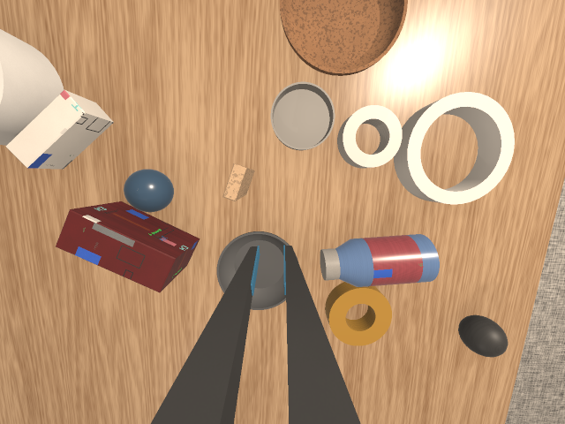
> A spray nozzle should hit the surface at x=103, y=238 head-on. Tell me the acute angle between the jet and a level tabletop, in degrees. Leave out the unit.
90
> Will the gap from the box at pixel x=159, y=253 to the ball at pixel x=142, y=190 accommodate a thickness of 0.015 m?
no
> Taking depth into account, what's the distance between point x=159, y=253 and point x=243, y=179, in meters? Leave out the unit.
0.090
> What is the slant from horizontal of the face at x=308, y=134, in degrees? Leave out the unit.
0
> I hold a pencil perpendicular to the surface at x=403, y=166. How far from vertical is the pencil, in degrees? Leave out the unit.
90
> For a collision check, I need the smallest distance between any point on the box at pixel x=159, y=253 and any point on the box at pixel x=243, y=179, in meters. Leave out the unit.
0.065
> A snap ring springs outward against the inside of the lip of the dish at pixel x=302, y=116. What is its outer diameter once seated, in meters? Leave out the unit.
0.057
